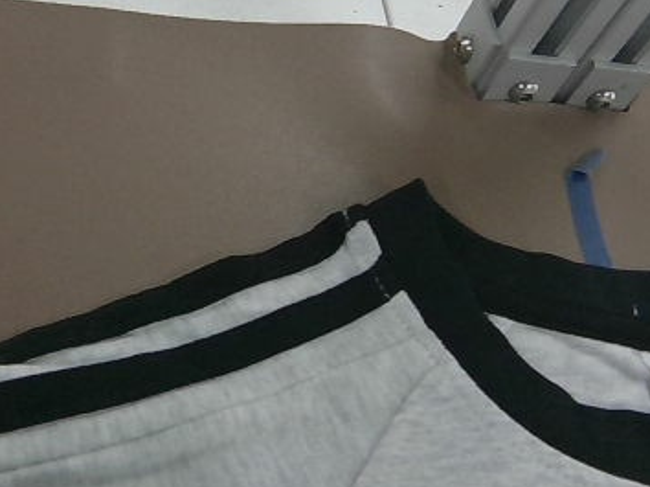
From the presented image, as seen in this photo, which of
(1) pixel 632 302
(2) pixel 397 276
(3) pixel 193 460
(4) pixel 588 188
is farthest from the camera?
(4) pixel 588 188

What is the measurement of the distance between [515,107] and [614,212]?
0.051m

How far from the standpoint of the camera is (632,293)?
284 millimetres

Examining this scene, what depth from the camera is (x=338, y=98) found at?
29.3 cm

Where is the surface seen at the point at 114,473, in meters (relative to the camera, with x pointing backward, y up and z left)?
(-0.207, -0.055, 0.050)

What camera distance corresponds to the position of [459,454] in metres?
0.236

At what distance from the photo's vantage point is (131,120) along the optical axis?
262mm

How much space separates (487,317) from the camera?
26.0cm

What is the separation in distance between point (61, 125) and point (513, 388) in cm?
15.4

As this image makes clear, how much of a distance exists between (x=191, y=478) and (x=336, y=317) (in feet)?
0.201

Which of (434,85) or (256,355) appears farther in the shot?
(434,85)

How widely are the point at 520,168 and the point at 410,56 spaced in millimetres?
58

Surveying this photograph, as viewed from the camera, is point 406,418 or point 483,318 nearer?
point 406,418

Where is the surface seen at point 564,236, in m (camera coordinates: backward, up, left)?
(-0.290, 0.003, -0.080)

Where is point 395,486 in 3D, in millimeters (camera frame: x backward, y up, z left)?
(-226, -62, -18)

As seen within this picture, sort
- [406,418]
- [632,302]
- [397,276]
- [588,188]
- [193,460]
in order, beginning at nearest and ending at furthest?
[193,460]
[406,418]
[397,276]
[632,302]
[588,188]

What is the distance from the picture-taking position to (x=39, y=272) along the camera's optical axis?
0.745 ft

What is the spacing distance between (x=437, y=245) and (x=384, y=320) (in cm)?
3.1

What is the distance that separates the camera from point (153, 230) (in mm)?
244

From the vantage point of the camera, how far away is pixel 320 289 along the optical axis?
0.817ft

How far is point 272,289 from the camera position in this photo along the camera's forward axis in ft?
0.802

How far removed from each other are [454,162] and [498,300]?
52 mm

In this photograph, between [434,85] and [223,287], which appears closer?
[223,287]
